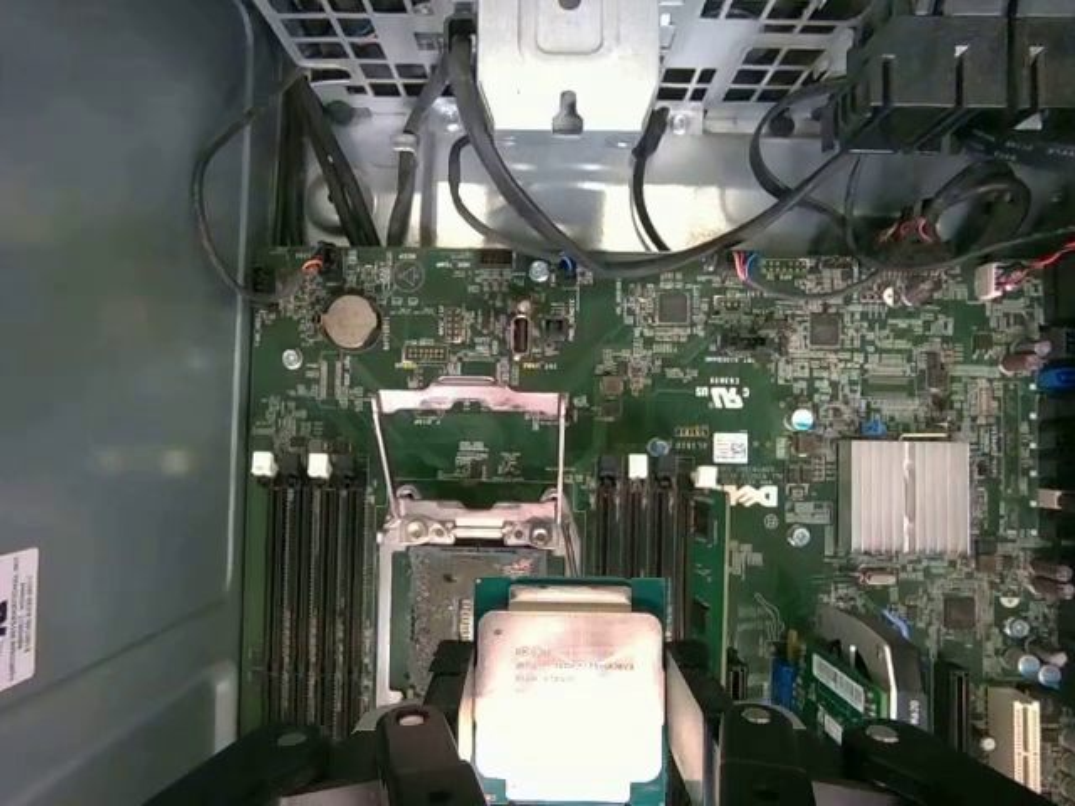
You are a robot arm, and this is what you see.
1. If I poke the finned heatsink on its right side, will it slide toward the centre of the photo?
yes
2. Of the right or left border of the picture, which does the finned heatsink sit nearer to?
right
